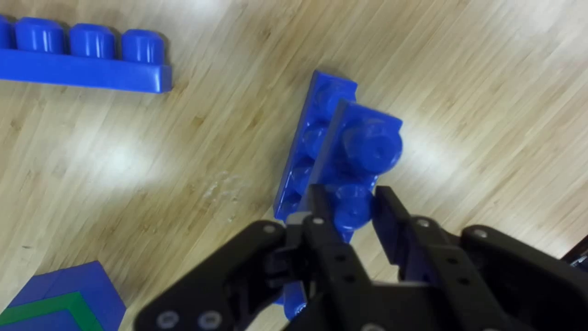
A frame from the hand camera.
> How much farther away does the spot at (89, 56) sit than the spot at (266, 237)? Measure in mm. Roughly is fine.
99mm
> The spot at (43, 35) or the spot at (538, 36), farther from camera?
the spot at (538, 36)
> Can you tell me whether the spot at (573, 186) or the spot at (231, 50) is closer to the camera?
the spot at (231, 50)
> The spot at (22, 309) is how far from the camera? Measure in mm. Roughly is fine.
260mm
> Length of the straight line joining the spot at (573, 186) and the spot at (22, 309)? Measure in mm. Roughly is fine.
498mm
